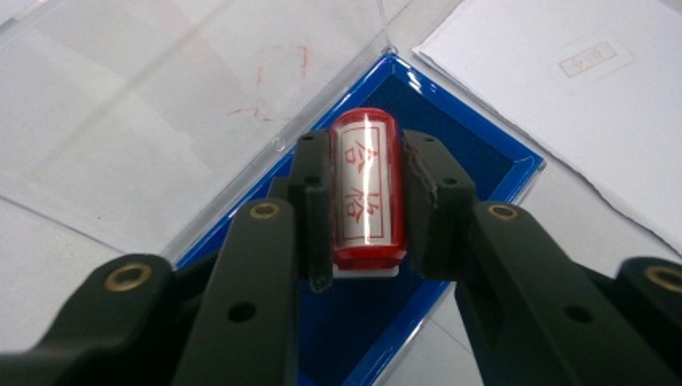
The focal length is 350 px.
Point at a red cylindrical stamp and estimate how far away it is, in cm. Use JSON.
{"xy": [362, 132], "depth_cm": 10.8}
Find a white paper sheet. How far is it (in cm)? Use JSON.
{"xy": [570, 65], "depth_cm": 17.2}
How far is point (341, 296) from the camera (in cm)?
13.1
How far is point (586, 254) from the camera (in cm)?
14.7
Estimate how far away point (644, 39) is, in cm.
17.5
